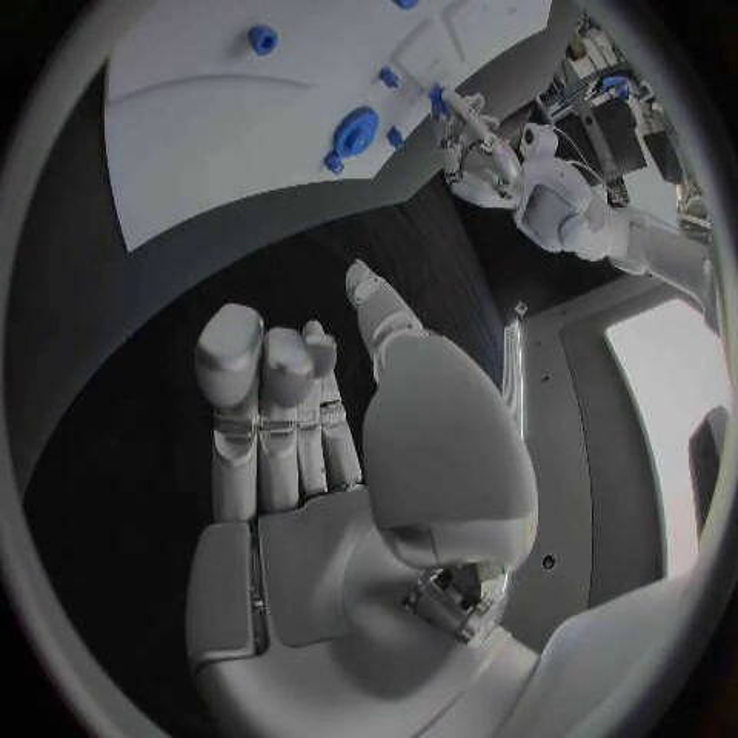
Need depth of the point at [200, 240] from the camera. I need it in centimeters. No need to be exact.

17 centimeters from the camera.

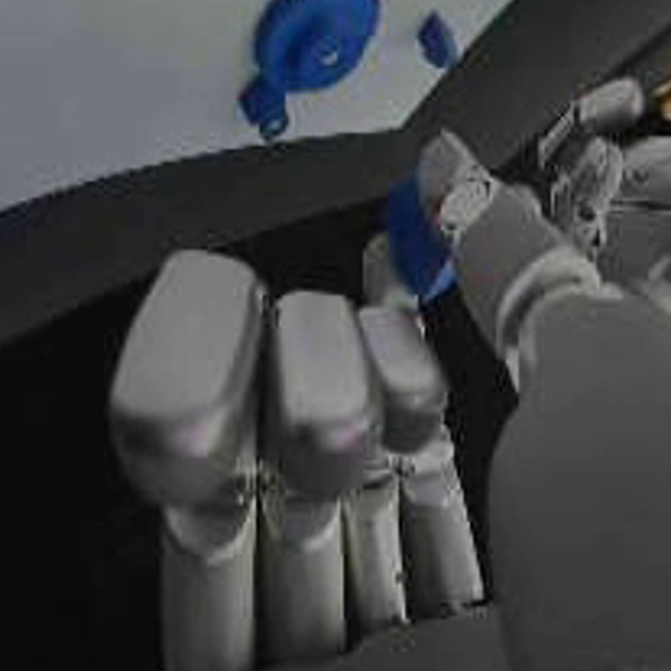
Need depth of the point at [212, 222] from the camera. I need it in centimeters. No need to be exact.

32 centimeters from the camera.

